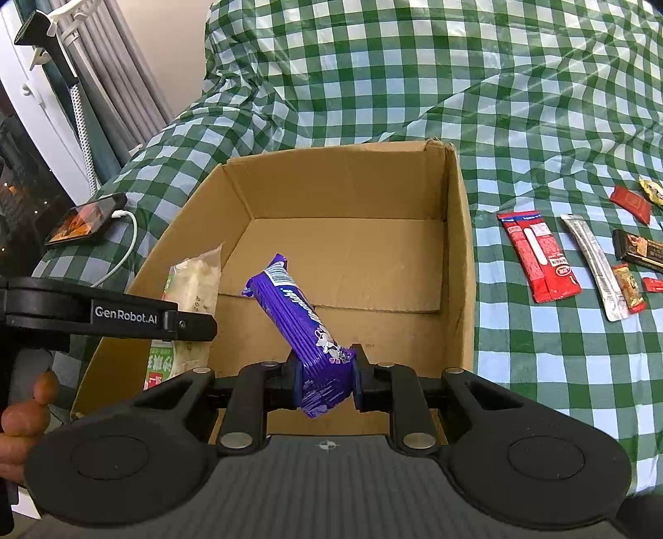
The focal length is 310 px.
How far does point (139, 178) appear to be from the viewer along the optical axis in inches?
13.92

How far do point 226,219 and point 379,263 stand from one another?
0.197 metres

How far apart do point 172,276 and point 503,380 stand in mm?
288

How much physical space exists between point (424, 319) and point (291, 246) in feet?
0.600

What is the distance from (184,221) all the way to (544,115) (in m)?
0.558

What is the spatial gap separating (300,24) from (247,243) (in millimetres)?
436

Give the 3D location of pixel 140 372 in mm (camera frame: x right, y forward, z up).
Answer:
(-180, 246, -91)

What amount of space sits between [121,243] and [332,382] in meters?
0.314

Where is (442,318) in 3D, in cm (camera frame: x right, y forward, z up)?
(10.1, 26.1, -3.6)

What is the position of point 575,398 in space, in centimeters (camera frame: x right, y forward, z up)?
(21.9, 19.4, -10.8)

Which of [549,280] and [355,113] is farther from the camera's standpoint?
[355,113]

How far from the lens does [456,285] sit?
0.686 feet

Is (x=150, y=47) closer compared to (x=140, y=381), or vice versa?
(x=140, y=381)

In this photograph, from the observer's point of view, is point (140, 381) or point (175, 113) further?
point (175, 113)

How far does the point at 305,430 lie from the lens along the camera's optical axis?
23.0 cm

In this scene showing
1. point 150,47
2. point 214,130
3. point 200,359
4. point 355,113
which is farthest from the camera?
point 150,47

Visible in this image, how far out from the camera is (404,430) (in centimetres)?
6.0

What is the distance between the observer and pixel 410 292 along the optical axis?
289 mm

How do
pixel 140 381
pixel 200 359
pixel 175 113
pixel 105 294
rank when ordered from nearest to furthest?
pixel 105 294 < pixel 200 359 < pixel 140 381 < pixel 175 113

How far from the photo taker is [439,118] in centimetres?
43.2

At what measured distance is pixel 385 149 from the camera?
0.293 meters

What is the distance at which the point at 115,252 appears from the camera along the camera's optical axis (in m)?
0.293

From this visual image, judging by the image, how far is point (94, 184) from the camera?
1.906 ft
